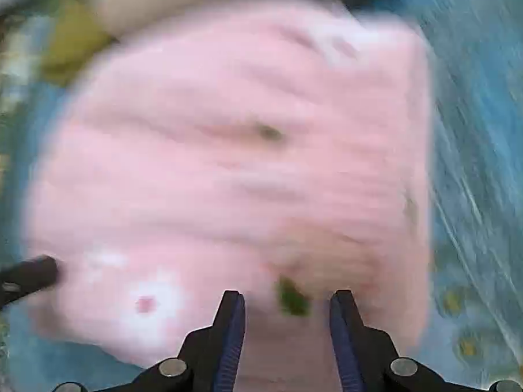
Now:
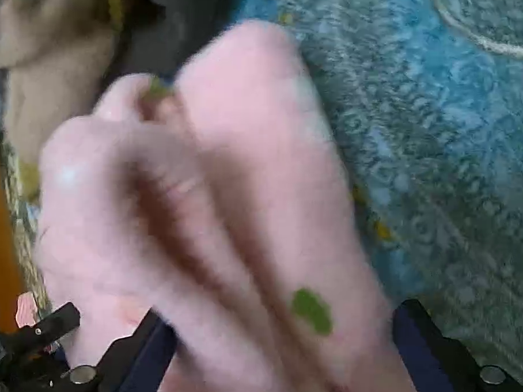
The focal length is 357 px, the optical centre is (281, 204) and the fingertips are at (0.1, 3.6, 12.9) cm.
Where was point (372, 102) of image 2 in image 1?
[453, 118]
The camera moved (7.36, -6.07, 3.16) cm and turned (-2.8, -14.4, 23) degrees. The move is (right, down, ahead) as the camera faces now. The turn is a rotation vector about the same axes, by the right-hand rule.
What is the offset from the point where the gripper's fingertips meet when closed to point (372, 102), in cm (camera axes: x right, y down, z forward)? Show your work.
Match in image 1: (453, 118)
Lens distortion: too large to triangulate
Depth ≈ 11.3 cm
Right of the camera ≈ 3.0 cm
Down from the camera ≈ -3.4 cm
From the fingertips = (right, down, depth) - fingertips = (3.0, -3.4, 11.3) - (0.1, 3.6, 12.9) = (2.9, -7.0, -1.6) cm
Between the fingers? no
